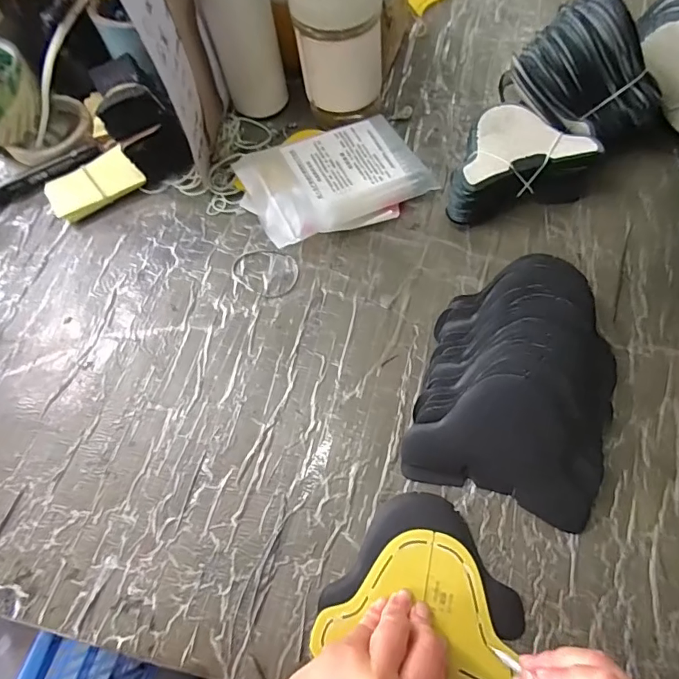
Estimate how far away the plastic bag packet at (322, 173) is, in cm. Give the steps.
Edge pixels: (246, 209), (418, 157)
True size ≈ 17.8 cm
Size in pixels = √((418 − 246)² + (209 − 157)²) = 180 px
Focal length ≈ 480 px
Distance from the camera = focal length × true size / size in pixels = 480 × 17.8 / 180 = 47.5 cm
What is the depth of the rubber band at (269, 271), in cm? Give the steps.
Edge pixels: (231, 274), (299, 274)
True size ≈ 6.6 cm
Size in pixels = 299 − 231 = 68 px
Distance from the camera = focal length × true size / size in pixels = 480 × 6.6 / 68 = 46.6 cm
